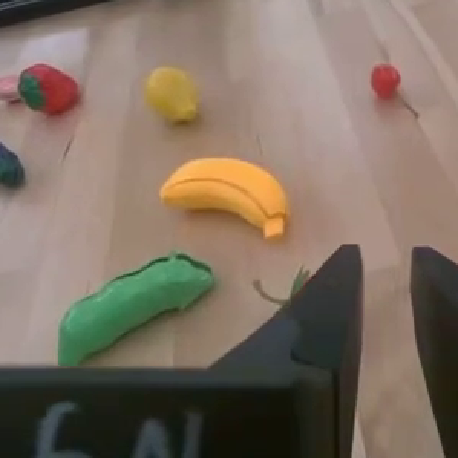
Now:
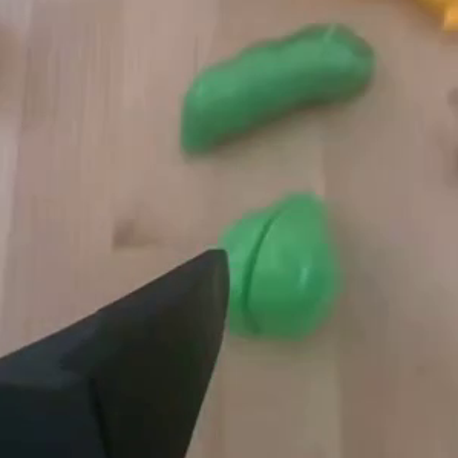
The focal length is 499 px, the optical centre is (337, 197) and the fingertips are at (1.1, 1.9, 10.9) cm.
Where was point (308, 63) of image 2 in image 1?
[156, 284]
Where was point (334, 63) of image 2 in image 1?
[178, 280]
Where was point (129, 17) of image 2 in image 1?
[43, 278]
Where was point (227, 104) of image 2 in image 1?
[88, 325]
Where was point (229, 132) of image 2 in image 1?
[95, 348]
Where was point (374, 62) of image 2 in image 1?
[212, 273]
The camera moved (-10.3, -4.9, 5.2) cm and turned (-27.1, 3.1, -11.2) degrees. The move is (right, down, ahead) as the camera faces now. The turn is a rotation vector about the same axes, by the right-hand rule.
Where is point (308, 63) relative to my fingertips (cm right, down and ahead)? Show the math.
Same point in image 1: (156, 284)
Lens distortion: small
Corrected for the turn = (156, 284) rotated by (27.1, -3.1, 11.2) degrees = (125, 0)
Shift in x = 125 - 308 = -183 px
Pixels from centre = 125 - 337 = -212 px
Depth = (focal length * move right - pixels from centre * move ahead) / shift = (499 * (-10.3) - (-212) * 5.2) / (-183) = (-5139.7 - (-1102.4)) / (-183) = -4037.3 / (-183) = 22.1 cm
Right of the camera = (x - centre x) * depth / focal length = (308 - 337) * 22.1 / 499 = -1.3 cm
Down from the camera = (y - centre y) * depth / focal length = (63 - 197) * 22.1 / 499 = -5.9 cm
From the fingertips = (right, down, depth) - fingertips = (-1.3, -5.9, 22.1) - (1.1, 1.9, 10.9) = (-2.4, -7.8, 11.2) cm
Is that point where the fingertips would close? no
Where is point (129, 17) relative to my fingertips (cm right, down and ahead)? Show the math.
Same point in image 1: (43, 278)
Lens distortion: small
Corrected for the turn = (43, 278) rotated by (27.1, -3.1, 11.2) degrees = (-3, -34)
Shift in x = -3 - 129 = -132 px
Pixels from centre = -3 - 337 = -340 px
Depth = (focal length * move right - pixels from centre * move ahead) / shift = (499 * (-10.3) - (-340) * 5.2) / (-132) = (-5139.7 - (-1768)) / (-132) = -3371.7 / (-132) = 25.5 cm
Right of the camera = (x - centre x) * depth / focal length = (129 - 337) * 25.5 / 499 = -10.6 cm
Down from the camera = (y - centre y) * depth / focal length = (17 - 197) * 25.5 / 499 = -9.2 cm
From the fingertips = (right, down, depth) - fingertips = (-10.6, -9.2, 25.5) - (1.1, 1.9, 10.9) = (-11.7, -11.1, 14.6) cm
Is that point where the fingertips would close? no
